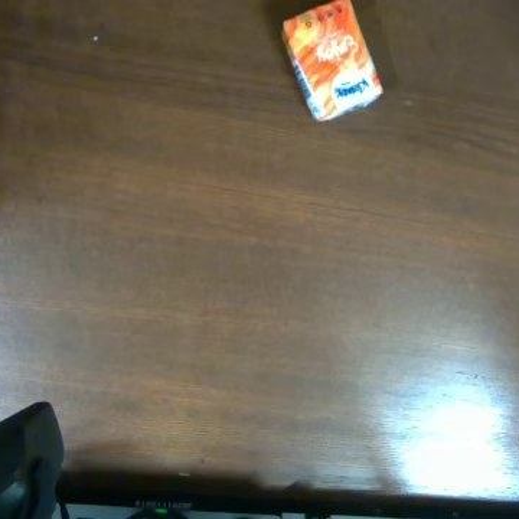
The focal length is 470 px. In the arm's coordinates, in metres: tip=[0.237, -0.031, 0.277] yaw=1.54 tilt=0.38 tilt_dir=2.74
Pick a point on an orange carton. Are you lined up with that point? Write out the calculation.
Orange carton: at (325, 41)
Spot straight below the gripper: (241, 265)
Offset right in the image ~ 0.060 m
Offset up in the image ~ 0.168 m
Image right, in the arm's axes = (cos(yaw), sin(yaw)) = (cos(1.54), sin(1.54)) = (0.031, 1.000)
Image up, in the arm's axes = (-sin(yaw), cos(yaw)) = (-1.000, 0.031)
Move = offset right * image right + offset up * image up = 0.060 * (0.031, 1.000) + 0.168 * (-1.000, 0.031) = (-0.166, 0.065) m
New position = tip + move = (0.237, -0.031) + (-0.166, 0.065) = (0.071, 0.034) m
Distance to move = sqrt((-0.166)**2 + 0.065**2) = 0.178 m
Lined up (within 0.02 m)? 0.178 >= 0.02, so no
